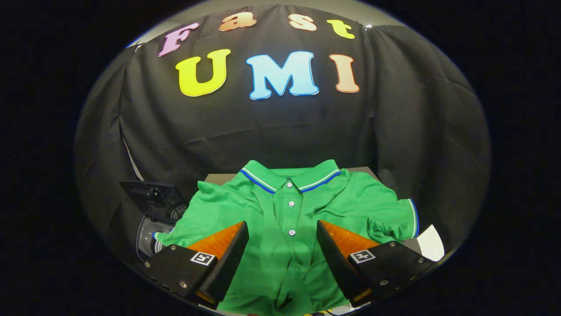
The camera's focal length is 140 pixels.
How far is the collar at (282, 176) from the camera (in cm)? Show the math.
Physical size ≈ 16.0 cm
Endpoints: (247, 177), (335, 176)
Size in the image = √((335 - 247)² + (177 - 176)²) = 88 px
Depth = focal length · physical size / size in the image = 140 · 16.0 / 88 = 25.5 cm
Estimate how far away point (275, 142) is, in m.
0.783
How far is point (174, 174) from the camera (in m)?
0.713
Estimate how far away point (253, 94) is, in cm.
64.7
